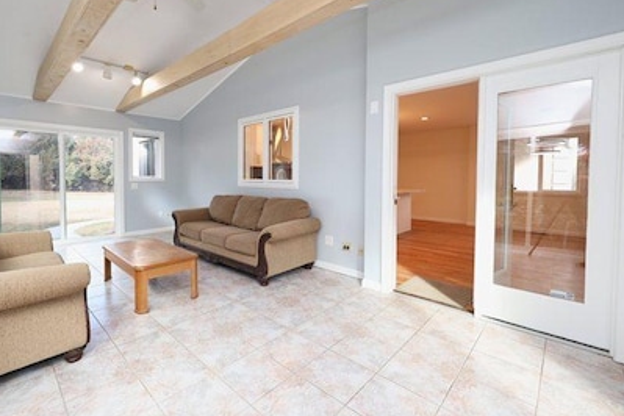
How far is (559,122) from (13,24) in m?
5.14

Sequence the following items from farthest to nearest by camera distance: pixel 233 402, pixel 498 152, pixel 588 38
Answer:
pixel 498 152
pixel 588 38
pixel 233 402

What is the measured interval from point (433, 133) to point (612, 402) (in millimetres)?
7009

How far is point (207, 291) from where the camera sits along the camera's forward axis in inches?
118

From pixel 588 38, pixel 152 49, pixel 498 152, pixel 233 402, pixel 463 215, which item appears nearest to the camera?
pixel 233 402

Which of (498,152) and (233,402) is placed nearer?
(233,402)

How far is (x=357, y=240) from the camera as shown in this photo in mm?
3543

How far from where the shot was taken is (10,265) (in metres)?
2.20

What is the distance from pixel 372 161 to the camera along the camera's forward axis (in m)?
3.08

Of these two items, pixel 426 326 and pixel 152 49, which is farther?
pixel 152 49

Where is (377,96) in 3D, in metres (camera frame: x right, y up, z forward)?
(0.56, 1.07, 2.98)

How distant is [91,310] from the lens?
2435 millimetres

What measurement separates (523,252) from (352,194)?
1.56m

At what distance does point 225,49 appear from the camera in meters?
2.84

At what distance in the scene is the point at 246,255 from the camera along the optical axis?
3307 mm

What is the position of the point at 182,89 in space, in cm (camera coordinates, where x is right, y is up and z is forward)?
(-230, 206, 503)

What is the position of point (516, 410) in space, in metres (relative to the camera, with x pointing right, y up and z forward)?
(0.95, -0.96, 1.74)

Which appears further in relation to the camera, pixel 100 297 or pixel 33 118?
pixel 33 118

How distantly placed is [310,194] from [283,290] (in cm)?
129

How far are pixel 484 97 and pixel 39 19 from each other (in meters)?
4.39

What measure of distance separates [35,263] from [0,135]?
3295 millimetres

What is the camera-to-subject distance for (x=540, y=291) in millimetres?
2538

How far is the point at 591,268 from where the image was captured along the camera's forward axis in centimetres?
232
